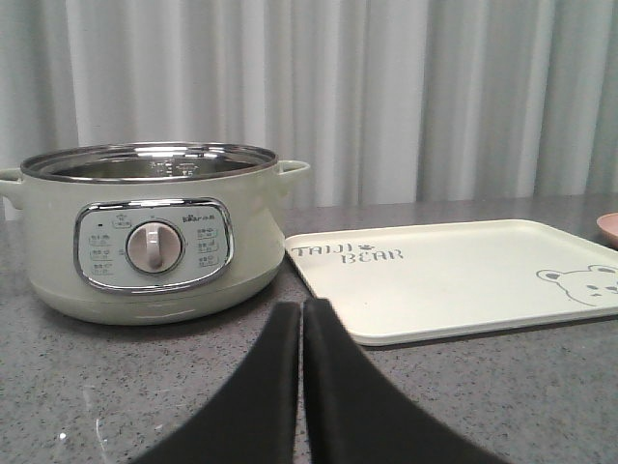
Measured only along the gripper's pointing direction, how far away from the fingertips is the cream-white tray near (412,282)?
~333 mm

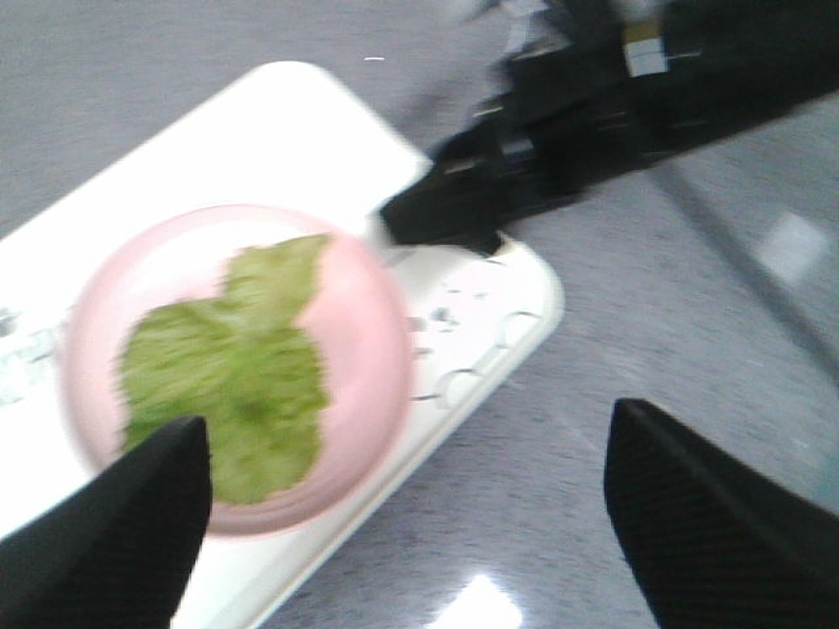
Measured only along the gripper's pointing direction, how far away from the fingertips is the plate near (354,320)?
~269 mm

